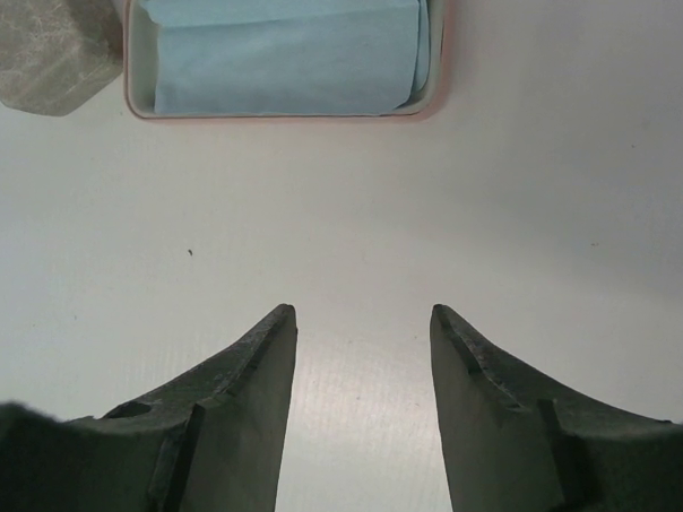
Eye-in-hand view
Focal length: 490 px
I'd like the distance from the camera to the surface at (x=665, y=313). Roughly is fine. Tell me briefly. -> It's roughly 18 centimeters from the lens.
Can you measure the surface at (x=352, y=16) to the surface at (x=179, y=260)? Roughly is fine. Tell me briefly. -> ~15 centimeters
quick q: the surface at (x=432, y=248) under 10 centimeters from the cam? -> No
